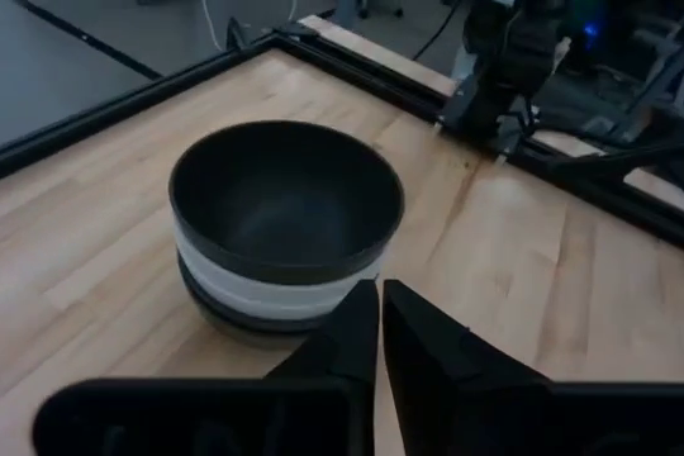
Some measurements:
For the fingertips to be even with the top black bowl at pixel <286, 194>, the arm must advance 22.2 cm.
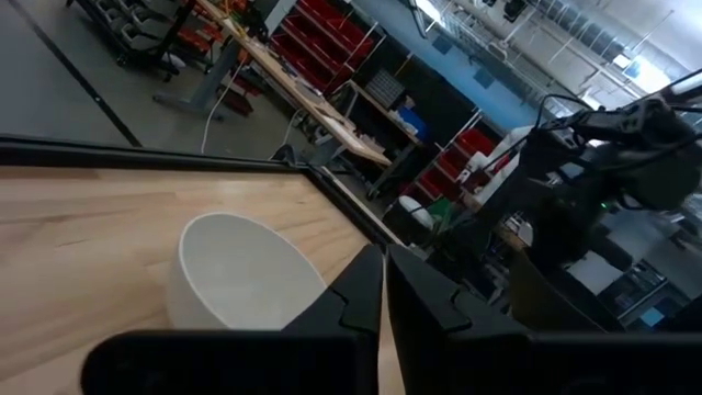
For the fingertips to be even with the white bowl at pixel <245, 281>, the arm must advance 20.1 cm.
